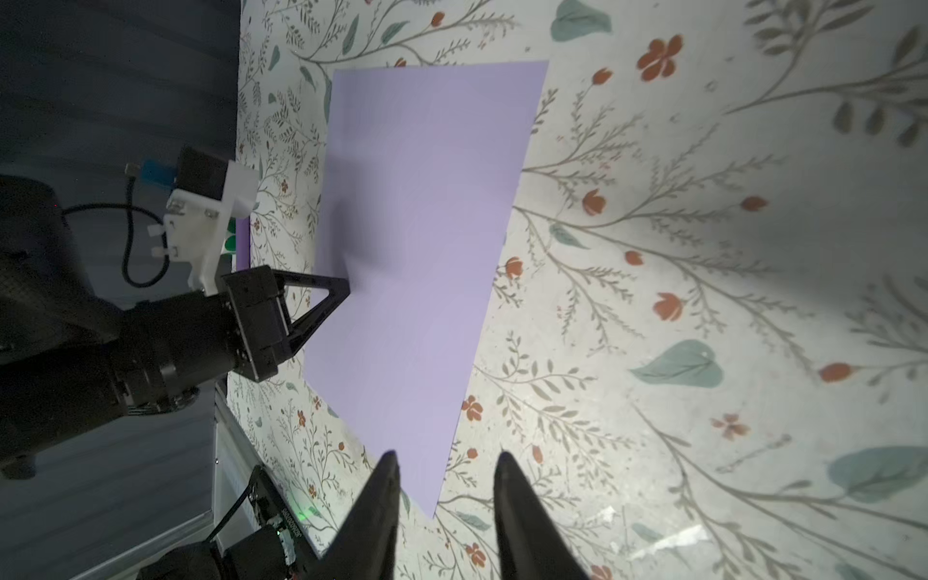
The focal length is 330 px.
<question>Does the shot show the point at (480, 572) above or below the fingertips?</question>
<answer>The point at (480, 572) appears below the fingertips in the shot.</answer>
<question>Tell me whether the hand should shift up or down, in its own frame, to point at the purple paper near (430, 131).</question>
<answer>To aim directly at the purple paper near (430, 131), the end effector must shift, in its own frame, up.</answer>
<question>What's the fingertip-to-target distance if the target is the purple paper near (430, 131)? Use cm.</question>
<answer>The gap from the gripper tips to the purple paper near (430, 131) is around 20.2cm.</answer>
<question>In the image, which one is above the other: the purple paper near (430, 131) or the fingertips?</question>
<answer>In the image, the purple paper near (430, 131) is above the fingertips.</answer>
